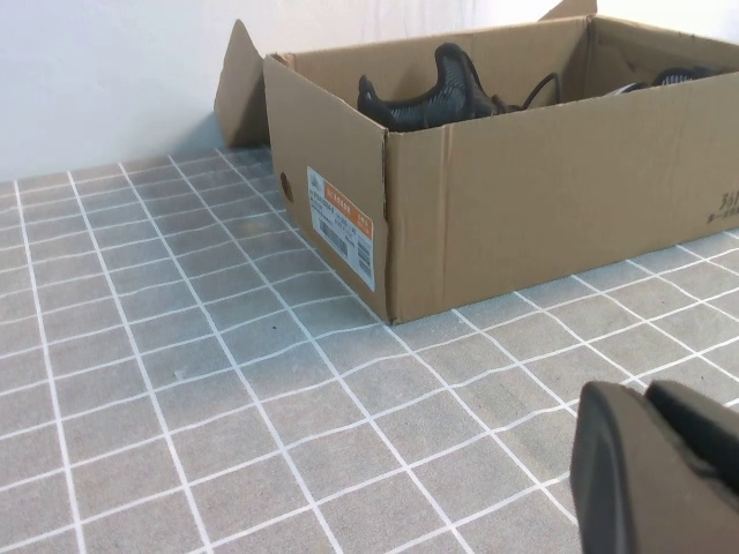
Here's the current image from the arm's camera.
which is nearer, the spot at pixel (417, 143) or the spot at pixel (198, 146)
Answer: The spot at pixel (417, 143).
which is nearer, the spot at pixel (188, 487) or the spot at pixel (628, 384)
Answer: The spot at pixel (188, 487).
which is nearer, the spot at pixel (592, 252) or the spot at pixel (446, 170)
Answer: The spot at pixel (446, 170).
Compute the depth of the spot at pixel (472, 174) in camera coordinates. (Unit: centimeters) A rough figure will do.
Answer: 40 centimetres.
